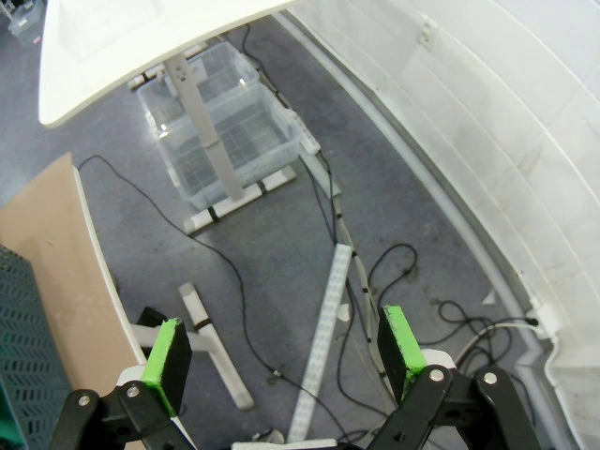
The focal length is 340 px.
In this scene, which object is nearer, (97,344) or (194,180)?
(97,344)

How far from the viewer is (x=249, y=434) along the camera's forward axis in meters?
1.071

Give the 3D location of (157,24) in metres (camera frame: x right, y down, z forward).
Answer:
(-0.284, -0.418, 0.554)

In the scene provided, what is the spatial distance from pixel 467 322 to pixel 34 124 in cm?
262.7

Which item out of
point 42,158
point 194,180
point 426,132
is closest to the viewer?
point 426,132

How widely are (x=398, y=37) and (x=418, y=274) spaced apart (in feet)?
2.895

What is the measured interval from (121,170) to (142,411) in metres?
1.658

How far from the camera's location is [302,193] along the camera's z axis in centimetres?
137.1

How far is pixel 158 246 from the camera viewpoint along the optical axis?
1.338 m

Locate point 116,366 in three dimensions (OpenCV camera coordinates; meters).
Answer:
(-0.215, 0.157, 0.343)

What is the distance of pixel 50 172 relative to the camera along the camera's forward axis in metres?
0.443

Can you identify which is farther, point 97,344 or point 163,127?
point 163,127

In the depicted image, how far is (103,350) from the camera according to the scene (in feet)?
1.149

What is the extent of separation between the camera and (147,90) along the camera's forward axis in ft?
4.791

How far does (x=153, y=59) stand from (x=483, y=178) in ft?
3.502

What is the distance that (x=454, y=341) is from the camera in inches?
44.73

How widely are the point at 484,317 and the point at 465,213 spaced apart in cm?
41.7

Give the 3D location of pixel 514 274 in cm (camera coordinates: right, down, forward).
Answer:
(81.5, 15.5, 111.1)

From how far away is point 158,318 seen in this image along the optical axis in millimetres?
1222

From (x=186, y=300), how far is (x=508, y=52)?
133.3 centimetres

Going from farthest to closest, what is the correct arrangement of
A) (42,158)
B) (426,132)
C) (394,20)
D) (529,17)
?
(42,158), (426,132), (394,20), (529,17)

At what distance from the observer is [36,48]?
78.29 inches

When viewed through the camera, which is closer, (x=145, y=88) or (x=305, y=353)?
(x=305, y=353)
